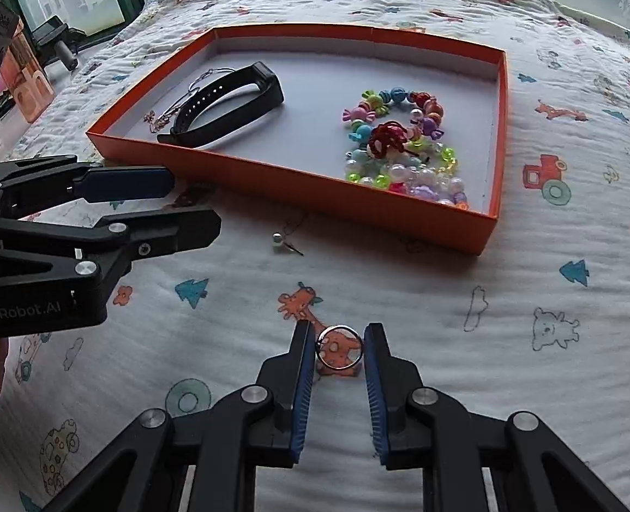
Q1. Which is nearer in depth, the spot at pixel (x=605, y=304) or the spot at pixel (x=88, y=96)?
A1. The spot at pixel (x=605, y=304).

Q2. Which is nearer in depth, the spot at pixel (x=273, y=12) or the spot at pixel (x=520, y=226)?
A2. The spot at pixel (x=520, y=226).

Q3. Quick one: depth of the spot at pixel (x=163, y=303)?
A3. About 6.3 inches.

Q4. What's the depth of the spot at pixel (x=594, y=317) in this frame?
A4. About 4.6 inches.

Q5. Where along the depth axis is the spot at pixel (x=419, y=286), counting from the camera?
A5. About 5.7 inches.

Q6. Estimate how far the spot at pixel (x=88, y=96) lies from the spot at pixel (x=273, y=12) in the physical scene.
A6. About 10.9 inches.

